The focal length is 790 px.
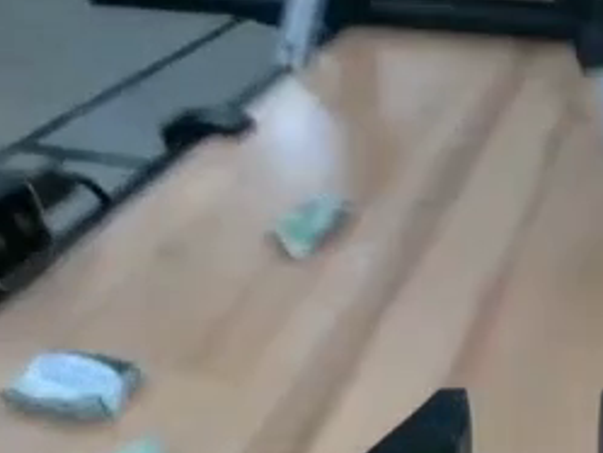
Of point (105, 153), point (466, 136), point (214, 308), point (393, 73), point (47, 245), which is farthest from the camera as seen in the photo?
point (105, 153)

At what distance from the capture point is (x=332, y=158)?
0.51m

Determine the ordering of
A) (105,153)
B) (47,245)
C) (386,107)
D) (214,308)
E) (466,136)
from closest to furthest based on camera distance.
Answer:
(214,308)
(47,245)
(466,136)
(386,107)
(105,153)

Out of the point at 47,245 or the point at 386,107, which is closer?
the point at 47,245

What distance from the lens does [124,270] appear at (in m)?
0.42

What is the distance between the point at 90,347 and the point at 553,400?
0.674 feet

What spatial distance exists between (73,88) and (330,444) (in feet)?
9.92

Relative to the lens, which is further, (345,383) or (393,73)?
(393,73)

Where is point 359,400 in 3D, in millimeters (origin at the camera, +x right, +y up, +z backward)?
(24, -71, -318)

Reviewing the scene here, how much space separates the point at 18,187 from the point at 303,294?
15.0 centimetres

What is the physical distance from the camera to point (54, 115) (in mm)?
2931

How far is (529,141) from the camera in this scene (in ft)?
1.65

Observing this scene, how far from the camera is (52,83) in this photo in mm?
3191

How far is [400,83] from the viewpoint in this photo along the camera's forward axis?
606mm

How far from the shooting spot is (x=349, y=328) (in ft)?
1.18

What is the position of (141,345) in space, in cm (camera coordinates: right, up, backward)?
(-6.9, -5.4, -36.7)

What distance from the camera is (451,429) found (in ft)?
0.28

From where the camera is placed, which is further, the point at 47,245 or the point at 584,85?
the point at 584,85

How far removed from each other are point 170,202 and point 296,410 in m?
0.20

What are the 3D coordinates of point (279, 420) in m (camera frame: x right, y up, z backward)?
(-0.008, -0.077, -0.315)

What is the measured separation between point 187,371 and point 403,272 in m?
0.12

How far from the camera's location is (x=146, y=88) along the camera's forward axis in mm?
3078

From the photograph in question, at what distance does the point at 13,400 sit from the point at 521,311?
0.726 feet
